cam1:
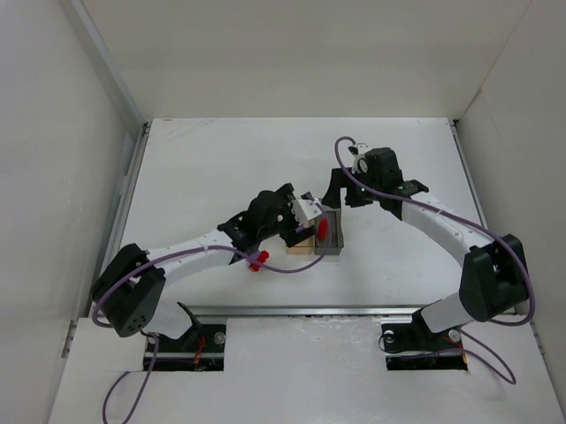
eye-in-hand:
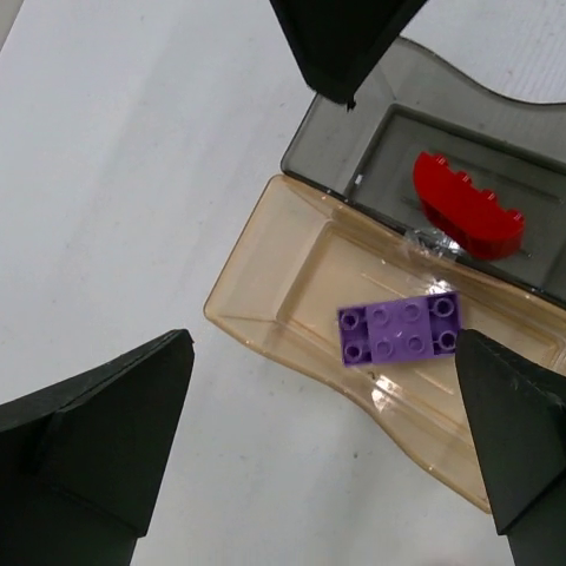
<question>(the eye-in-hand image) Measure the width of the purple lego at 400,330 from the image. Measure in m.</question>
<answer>0.032 meters</answer>
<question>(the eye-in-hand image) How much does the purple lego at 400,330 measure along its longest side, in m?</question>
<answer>0.062 meters</answer>
